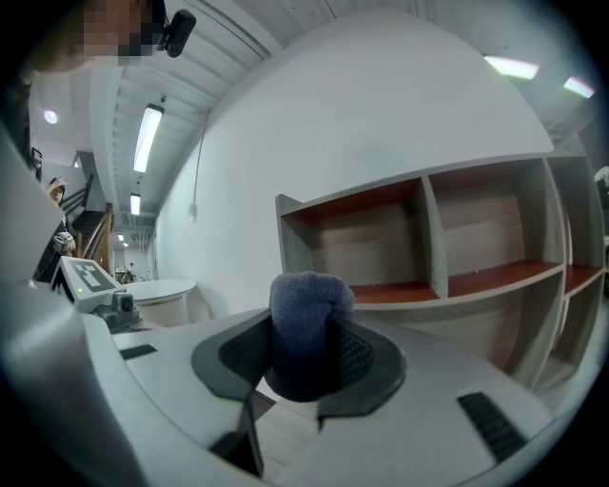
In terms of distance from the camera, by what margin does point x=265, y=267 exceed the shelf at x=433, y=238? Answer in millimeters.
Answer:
The depth of point x=265, y=267 exceeds that of the shelf at x=433, y=238 by 368 mm.
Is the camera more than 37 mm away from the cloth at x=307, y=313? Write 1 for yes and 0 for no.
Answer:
1
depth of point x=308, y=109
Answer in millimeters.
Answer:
Along the camera's viewing axis, point x=308, y=109 is 474 mm out.
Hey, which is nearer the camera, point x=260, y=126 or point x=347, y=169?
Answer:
The nearer to the camera, of point x=260, y=126 and point x=347, y=169, is point x=347, y=169.
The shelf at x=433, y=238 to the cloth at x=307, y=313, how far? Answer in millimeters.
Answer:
The straight-line distance between the shelf at x=433, y=238 and the cloth at x=307, y=313 is 254 mm.
